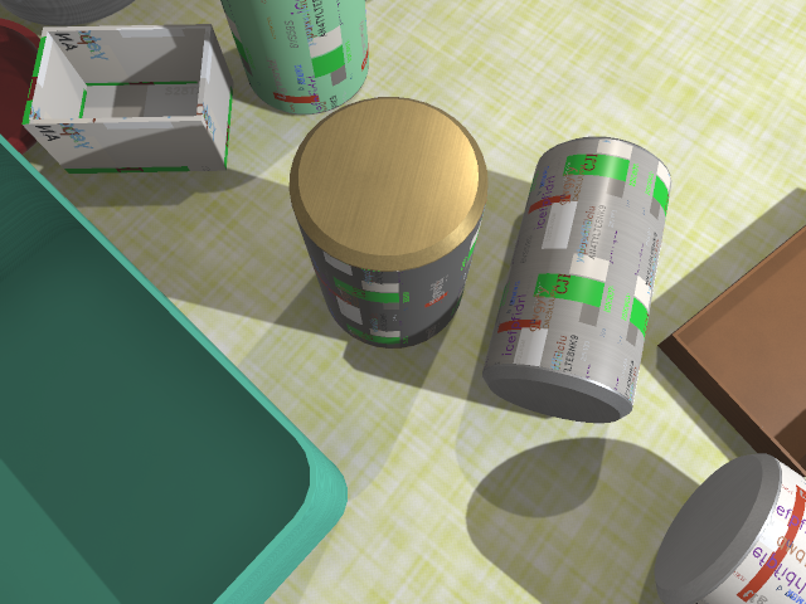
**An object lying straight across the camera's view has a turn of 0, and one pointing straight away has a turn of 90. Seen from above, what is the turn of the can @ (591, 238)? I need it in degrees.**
73

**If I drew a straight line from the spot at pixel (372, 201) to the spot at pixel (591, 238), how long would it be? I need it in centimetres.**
10.2

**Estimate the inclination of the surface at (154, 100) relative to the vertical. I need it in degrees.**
90

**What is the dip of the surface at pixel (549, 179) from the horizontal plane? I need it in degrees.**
54

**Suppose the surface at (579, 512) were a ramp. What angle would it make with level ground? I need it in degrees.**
0

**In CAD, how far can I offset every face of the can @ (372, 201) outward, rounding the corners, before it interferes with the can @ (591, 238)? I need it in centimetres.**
1.8

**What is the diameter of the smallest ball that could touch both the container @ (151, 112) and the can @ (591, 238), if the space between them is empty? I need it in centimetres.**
16.7

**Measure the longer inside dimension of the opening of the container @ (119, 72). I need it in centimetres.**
8.4

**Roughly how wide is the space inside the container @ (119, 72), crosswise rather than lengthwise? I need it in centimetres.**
5.6

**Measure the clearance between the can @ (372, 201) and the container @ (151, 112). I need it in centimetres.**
8.1

